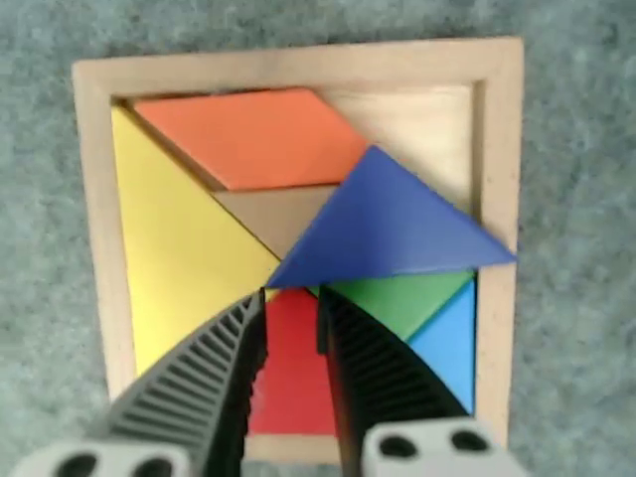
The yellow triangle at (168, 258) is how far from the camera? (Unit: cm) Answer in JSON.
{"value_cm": 12.8}

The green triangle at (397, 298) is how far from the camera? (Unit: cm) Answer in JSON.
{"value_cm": 12.6}

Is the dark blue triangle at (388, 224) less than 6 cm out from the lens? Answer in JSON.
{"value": false}

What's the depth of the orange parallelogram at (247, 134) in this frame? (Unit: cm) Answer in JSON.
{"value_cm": 12.2}

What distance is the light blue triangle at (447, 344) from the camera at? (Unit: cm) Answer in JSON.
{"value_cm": 12.8}

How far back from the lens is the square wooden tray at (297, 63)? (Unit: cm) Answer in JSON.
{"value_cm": 12.0}

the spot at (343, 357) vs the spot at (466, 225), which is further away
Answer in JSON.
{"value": "spot at (466, 225)"}

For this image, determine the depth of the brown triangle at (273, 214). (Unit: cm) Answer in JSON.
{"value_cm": 12.4}

